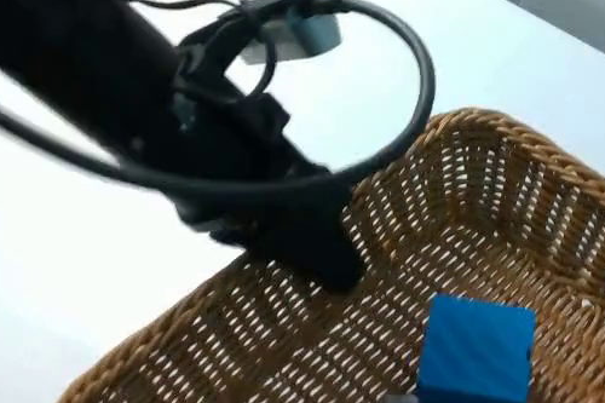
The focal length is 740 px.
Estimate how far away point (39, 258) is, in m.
0.558
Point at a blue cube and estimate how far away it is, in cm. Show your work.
Position in the image: (477, 345)
Endpoints: (420, 359), (529, 376)
Size in pixels = √((529 - 420)² + (376 - 359)²) = 110 px
Actual size ≈ 4.8 cm
Distance from the camera = focal length × actual size / size in pixels = 740 × 4.8 / 110 = 32.3 cm
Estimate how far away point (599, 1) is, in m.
0.766
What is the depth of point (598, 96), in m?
0.689
